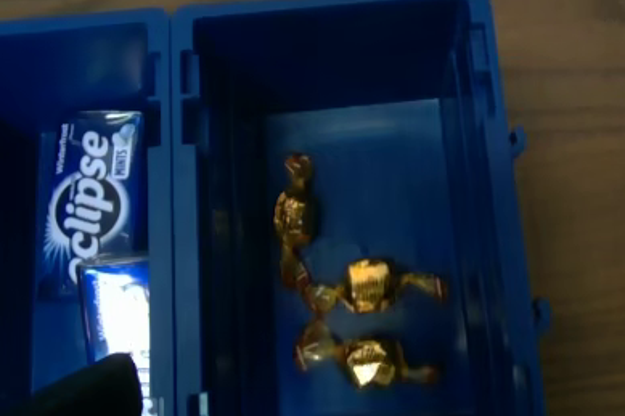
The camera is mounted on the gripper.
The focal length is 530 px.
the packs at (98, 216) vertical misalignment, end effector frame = Down by 28mm
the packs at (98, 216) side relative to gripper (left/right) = Left
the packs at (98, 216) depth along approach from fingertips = 98mm
